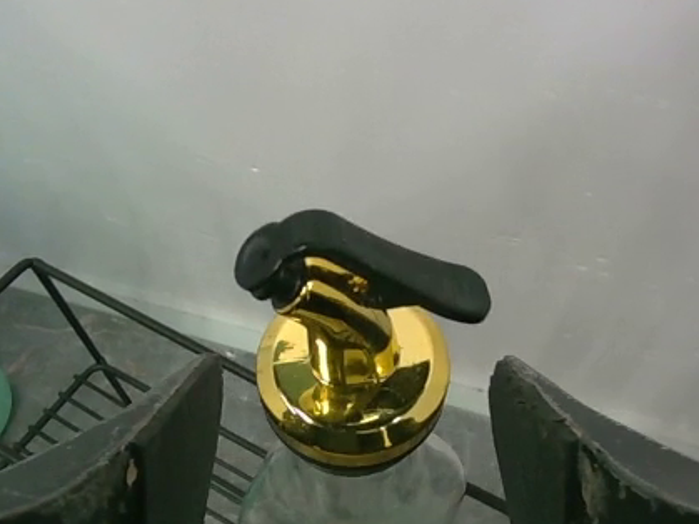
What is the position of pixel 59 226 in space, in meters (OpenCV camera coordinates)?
(-0.255, -0.031, 0.578)

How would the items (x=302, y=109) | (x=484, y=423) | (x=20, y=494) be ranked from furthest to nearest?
(x=484, y=423), (x=302, y=109), (x=20, y=494)

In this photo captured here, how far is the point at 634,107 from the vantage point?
31.7 centimetres

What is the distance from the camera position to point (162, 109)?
0.423 metres

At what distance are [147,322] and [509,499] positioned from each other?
0.751 feet

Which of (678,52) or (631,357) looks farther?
(631,357)

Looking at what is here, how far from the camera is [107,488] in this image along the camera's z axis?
0.082 metres

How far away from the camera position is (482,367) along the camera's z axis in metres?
0.544

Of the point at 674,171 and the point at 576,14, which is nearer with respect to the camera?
the point at 576,14

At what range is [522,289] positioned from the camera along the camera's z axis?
0.451 m

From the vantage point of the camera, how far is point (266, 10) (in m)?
0.343

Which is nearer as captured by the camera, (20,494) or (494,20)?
(20,494)

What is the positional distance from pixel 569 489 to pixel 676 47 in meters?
0.261

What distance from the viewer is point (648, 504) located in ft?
0.223

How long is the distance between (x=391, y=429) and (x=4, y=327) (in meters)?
0.552

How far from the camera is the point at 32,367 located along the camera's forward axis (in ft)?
1.881

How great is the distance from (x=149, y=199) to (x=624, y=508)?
1.564ft

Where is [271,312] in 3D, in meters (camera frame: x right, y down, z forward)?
(-0.069, 0.045, 0.581)

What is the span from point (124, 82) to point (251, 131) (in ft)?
0.279

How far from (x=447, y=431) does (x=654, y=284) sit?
0.702 feet

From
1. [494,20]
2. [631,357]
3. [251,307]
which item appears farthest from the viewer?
[251,307]

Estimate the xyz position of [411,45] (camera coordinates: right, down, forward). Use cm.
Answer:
(3.1, -10.8, 33.2)

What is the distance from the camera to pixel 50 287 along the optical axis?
1.148 ft
